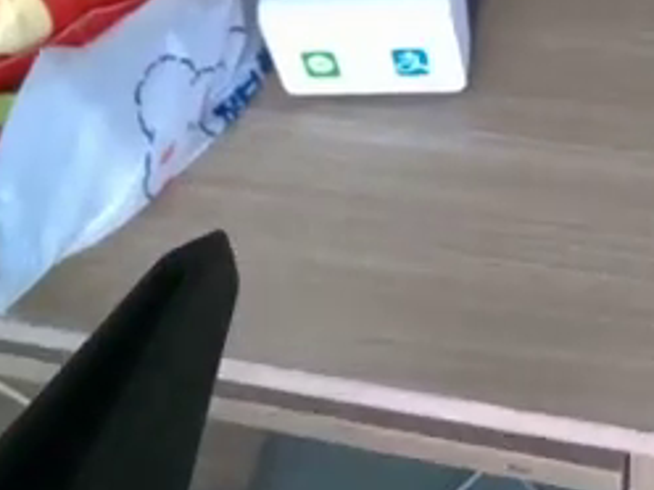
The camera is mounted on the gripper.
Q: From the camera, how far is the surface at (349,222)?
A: 42.8 cm
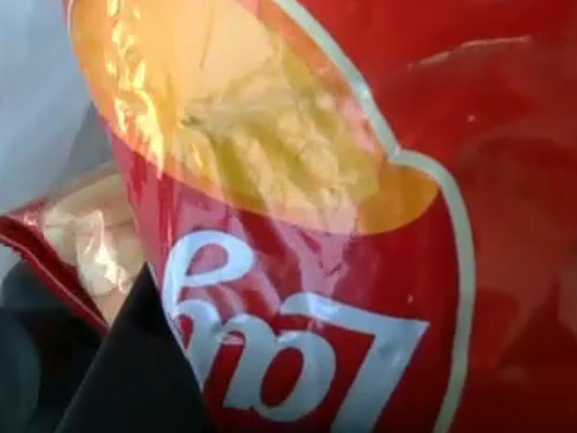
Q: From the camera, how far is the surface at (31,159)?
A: 22.4 cm
